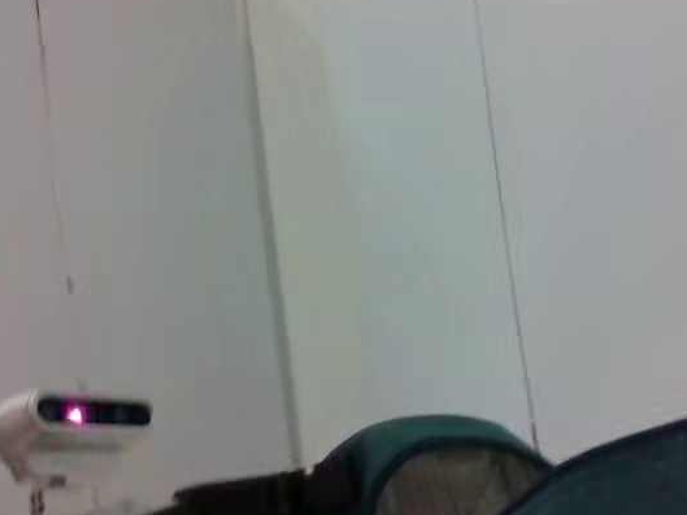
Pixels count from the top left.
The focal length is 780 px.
Of the surface at column 134, row 75 and the surface at column 656, row 71, the one farther from the camera is the surface at column 134, row 75.
From the lens, the surface at column 117, row 292 is about 4.3 feet away.
Between the surface at column 257, row 409 and the surface at column 556, row 156, the one more in the foreground is the surface at column 556, row 156.
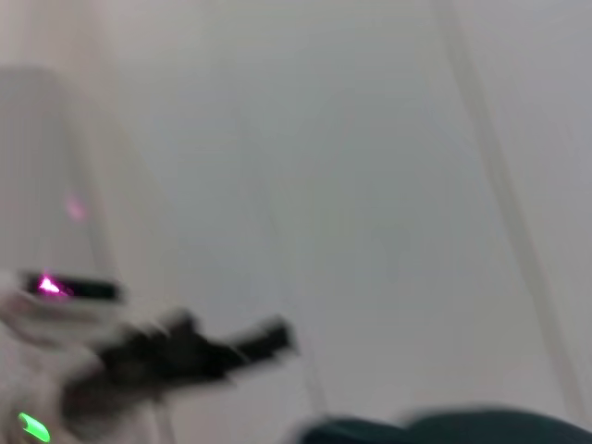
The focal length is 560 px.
Of the surface at column 102, row 242 and the surface at column 386, row 95, the one farther from the camera is the surface at column 102, row 242.
From the lens, the surface at column 76, row 199 is about 4.2 feet away.
Between the surface at column 306, row 62 and the surface at column 475, row 360, the one more in the foreground is the surface at column 475, row 360.
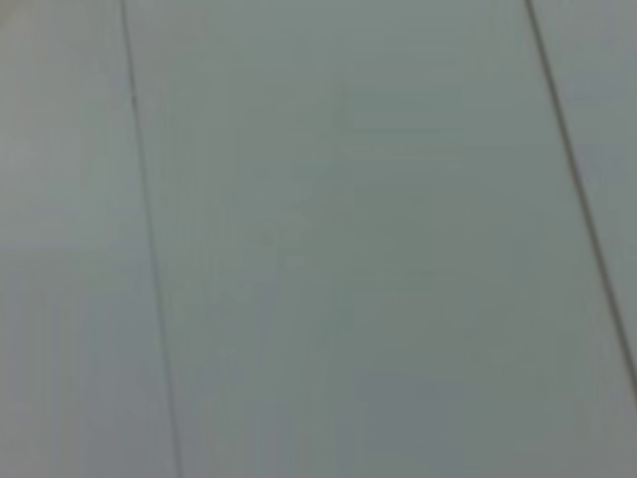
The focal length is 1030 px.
Of the surface at column 359, row 475 and the surface at column 46, row 364, the one farther from the camera is the surface at column 46, row 364.
From the lens, the surface at column 613, row 373 is about 1.6 feet away.
Between the surface at column 14, row 174 and the surface at column 470, row 98, the one more in the foreground is the surface at column 470, row 98.
